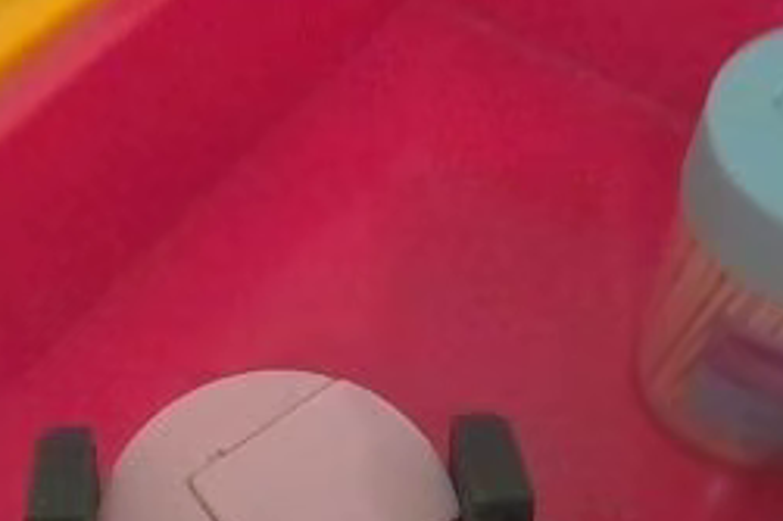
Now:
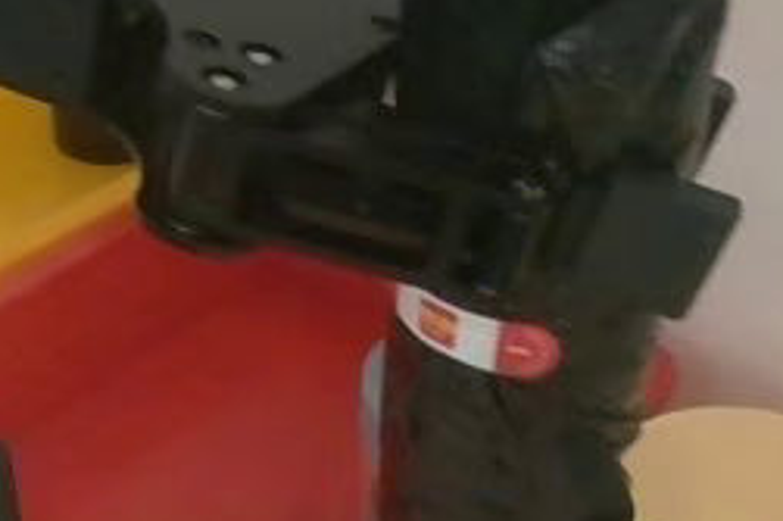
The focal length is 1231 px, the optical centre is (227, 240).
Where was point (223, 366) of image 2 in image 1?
[350, 175]
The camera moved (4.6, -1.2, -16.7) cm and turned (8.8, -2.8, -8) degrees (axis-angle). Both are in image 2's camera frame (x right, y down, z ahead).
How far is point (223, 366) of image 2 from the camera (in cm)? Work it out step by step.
In image 1: (350, 175)
Lens distortion: small
With the camera's turn undone = (350, 175) rotated by (-8.8, 2.8, 8) degrees = (406, 386)
Shift in x = 406 - 223 = 183 px
Pixels from centre = 406 - 227 = 179 px
Depth = (focal length * move right - pixels from centre * move ahead) / shift = (1231 * 4.6 - 179 * (-16.7)) / 183 = (5662.6 - (-2989.3)) / 183 = 8651.9 / 183 = 47.3 cm
